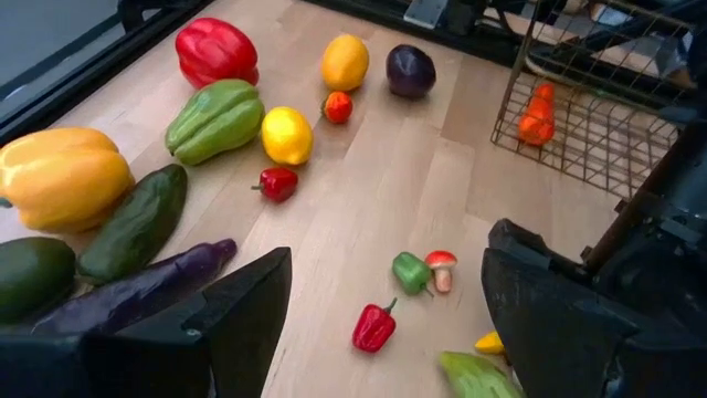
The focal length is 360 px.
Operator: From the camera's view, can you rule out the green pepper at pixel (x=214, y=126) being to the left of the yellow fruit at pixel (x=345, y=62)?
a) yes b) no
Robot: b) no
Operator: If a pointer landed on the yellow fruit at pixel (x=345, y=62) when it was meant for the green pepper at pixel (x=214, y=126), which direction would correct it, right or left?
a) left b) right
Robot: a) left
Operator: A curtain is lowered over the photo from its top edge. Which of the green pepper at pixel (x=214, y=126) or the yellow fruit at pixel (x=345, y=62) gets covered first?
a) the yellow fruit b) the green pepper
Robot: a) the yellow fruit
